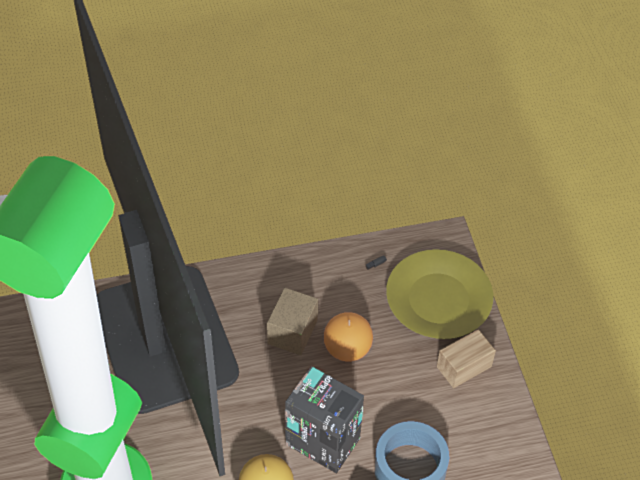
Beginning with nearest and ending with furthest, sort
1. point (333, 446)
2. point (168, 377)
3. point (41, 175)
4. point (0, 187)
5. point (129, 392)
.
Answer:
1. point (41, 175)
2. point (129, 392)
3. point (333, 446)
4. point (168, 377)
5. point (0, 187)

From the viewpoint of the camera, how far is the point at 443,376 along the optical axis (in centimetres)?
177.5

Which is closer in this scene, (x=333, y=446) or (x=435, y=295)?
(x=333, y=446)

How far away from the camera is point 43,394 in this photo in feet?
5.731

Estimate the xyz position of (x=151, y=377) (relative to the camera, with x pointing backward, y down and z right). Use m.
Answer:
(-1.755, 0.197, -0.241)

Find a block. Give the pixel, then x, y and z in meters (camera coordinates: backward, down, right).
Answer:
[465,358], at (-1.738, 0.168, 0.206)

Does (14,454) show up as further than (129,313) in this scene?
No

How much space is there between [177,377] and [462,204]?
1267mm

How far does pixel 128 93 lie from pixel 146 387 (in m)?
1.452

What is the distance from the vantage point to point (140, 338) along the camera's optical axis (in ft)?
5.882

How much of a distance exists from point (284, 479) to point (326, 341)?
231mm

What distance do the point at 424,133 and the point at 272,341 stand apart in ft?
4.313

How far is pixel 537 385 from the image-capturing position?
258.6 cm

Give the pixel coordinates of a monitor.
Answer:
(154, 279)

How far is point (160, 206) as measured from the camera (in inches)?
54.56

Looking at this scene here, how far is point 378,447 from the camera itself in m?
1.654

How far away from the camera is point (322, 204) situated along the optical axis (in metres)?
2.862

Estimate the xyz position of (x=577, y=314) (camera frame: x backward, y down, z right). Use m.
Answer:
(-2.693, 0.163, 0.565)

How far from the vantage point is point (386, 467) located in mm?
1636
